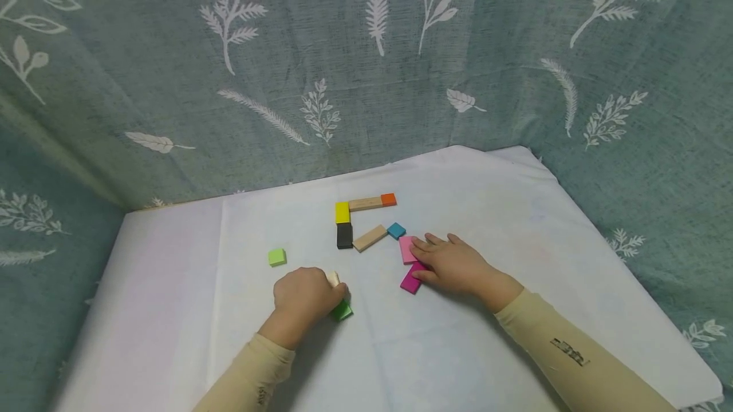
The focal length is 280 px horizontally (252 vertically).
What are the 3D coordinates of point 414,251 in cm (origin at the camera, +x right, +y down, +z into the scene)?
(7.4, 9.5, 52.8)

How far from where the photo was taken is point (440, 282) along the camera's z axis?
0.454 meters

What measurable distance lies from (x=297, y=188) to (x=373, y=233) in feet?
0.747

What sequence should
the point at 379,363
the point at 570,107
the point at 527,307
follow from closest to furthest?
the point at 527,307, the point at 379,363, the point at 570,107

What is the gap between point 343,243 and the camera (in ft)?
1.844

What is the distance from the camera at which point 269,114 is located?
0.542 meters

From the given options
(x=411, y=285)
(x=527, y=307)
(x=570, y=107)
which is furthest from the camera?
(x=570, y=107)

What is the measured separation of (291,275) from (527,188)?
53.8 centimetres

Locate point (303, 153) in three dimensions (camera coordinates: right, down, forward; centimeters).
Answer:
(-16.2, -13.0, 62.5)

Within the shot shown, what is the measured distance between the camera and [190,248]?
1.913 feet

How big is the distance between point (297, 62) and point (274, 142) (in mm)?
183

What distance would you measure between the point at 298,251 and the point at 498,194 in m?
0.453

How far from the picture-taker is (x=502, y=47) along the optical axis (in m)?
0.525

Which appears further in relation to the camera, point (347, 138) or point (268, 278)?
point (347, 138)

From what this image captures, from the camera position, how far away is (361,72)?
518 mm

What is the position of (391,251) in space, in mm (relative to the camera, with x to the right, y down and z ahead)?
(32, 101, 558)

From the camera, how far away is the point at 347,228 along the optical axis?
0.585m

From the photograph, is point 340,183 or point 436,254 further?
point 340,183

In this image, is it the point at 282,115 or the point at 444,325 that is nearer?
the point at 444,325

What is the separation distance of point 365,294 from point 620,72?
0.608 metres

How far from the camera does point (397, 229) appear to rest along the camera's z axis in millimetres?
578

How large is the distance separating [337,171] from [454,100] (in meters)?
0.314

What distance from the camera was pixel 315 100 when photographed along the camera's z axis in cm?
54.1
